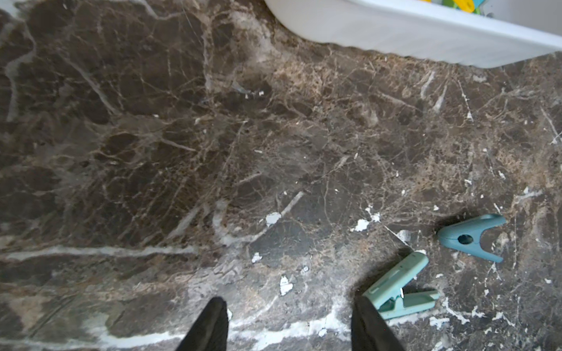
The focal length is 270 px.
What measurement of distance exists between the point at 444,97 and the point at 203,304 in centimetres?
21.7

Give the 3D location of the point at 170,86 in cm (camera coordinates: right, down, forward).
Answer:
(-5.8, -4.5, 14.1)

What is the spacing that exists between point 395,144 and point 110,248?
7.19 inches

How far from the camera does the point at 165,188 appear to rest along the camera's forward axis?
0.14 meters

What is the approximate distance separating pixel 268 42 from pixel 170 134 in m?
0.08

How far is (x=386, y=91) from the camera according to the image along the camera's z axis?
0.606 ft

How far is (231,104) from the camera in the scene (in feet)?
0.49

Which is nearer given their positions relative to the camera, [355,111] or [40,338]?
[40,338]

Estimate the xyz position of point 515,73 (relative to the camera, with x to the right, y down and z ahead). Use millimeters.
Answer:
(213, -86, 230)

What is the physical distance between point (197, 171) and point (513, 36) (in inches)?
7.00

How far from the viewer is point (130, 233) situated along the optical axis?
0.14 m

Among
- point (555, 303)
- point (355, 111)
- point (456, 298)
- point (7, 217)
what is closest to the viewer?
point (7, 217)

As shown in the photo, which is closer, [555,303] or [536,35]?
[536,35]

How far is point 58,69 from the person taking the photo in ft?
0.41

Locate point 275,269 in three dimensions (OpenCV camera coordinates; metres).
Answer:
(-0.003, 0.052, 0.162)

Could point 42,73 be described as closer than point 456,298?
Yes

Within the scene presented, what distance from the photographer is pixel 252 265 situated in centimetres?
15.7

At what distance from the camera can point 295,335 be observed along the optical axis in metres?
0.17

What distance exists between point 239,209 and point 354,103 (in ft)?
0.33

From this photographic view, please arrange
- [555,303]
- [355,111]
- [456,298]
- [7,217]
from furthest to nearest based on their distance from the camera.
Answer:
[555,303], [456,298], [355,111], [7,217]

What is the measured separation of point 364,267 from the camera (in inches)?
7.15

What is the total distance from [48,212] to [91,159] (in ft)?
0.09

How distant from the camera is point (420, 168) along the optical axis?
19.5 cm
